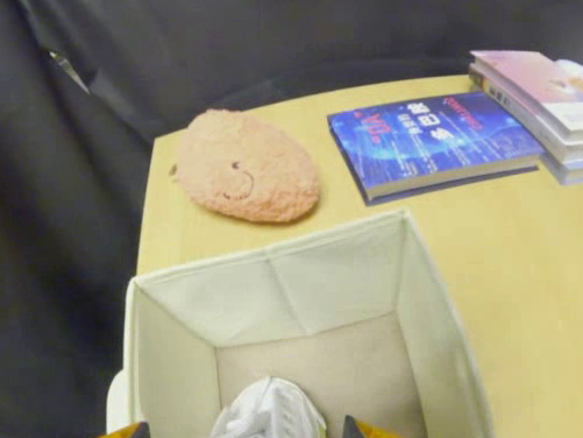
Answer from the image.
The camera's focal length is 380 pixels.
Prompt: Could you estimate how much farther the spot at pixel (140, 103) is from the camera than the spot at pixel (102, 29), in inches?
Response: 5.6 inches

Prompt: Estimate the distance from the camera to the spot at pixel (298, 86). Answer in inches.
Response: 29.4 inches

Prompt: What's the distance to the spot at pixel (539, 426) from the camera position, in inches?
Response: 9.7 inches

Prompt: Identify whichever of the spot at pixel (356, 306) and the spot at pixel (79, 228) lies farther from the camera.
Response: The spot at pixel (79, 228)

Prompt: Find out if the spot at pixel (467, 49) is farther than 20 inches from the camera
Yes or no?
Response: Yes

